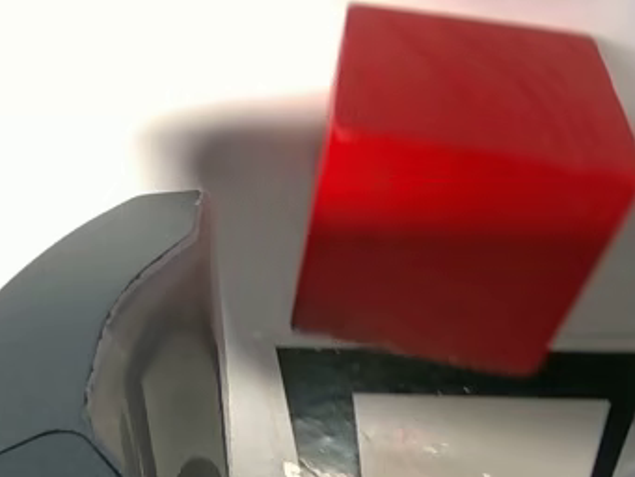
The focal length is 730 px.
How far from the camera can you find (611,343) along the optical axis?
6.82 inches

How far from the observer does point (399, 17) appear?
12.2 cm

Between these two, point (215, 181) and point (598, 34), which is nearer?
point (598, 34)

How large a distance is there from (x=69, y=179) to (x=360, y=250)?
0.077 metres

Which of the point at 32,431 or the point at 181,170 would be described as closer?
the point at 32,431

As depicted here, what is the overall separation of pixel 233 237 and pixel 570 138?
8.0 centimetres

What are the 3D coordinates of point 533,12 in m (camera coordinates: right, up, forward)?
(0.034, 0.036, 0.124)

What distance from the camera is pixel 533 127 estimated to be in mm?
103

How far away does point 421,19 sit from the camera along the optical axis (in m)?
0.122

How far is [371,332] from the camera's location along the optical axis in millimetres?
119

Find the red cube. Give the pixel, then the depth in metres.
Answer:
(464, 189), 0.100 metres

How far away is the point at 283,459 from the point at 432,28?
142mm

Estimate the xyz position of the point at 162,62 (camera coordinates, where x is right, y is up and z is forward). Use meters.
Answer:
(-0.029, 0.033, 0.134)

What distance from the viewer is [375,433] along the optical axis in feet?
0.670

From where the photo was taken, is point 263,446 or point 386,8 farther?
point 263,446

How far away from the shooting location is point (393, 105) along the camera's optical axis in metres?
0.102

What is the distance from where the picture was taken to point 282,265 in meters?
0.165

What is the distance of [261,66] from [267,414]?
0.350ft
